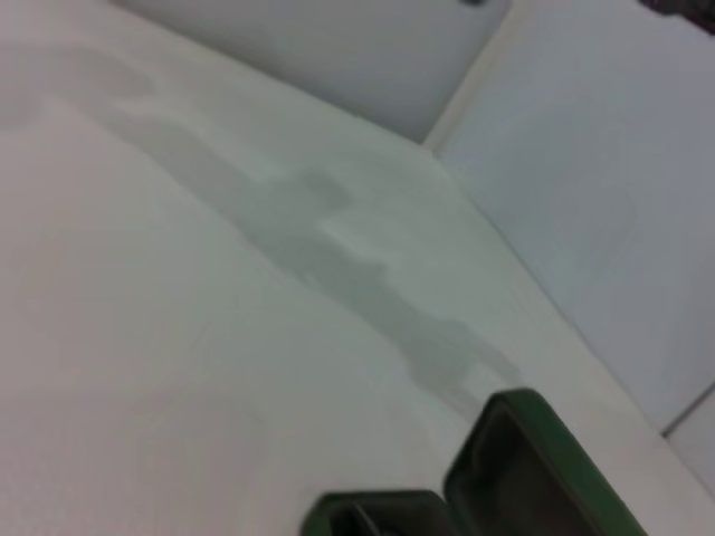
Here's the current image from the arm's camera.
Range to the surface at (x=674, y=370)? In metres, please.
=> 0.448 m
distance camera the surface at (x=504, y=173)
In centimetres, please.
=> 59.7 cm
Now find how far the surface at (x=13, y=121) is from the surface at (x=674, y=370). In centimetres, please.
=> 41.0 cm
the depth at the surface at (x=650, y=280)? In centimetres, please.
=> 47.2 cm
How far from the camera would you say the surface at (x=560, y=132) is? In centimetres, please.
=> 55.7 cm
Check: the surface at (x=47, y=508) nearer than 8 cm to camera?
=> no
